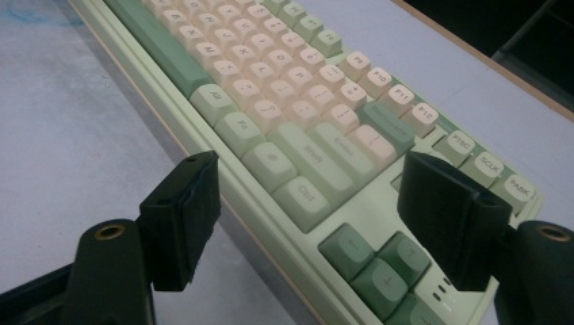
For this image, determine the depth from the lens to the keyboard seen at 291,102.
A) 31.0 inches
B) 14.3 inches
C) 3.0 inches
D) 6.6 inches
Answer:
D
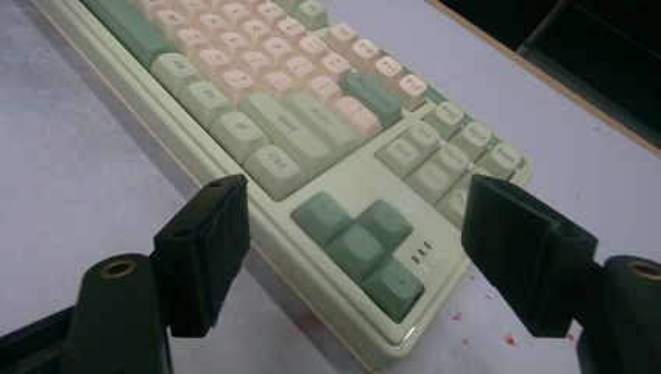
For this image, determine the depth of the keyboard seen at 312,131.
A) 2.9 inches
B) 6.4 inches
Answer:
B
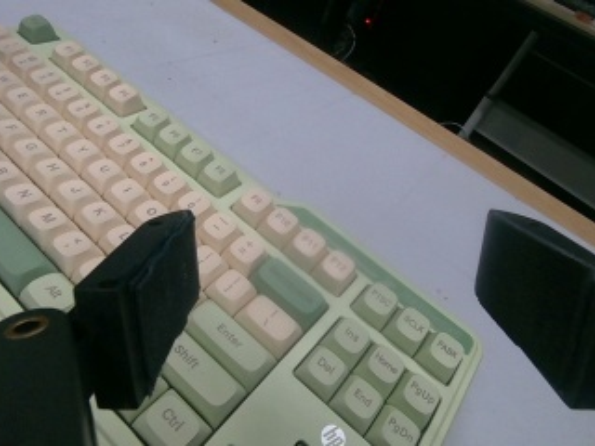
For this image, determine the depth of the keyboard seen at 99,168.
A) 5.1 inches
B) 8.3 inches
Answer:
B
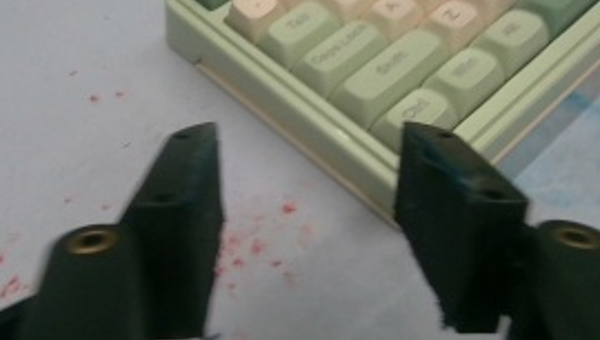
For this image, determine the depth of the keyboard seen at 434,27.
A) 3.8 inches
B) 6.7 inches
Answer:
B
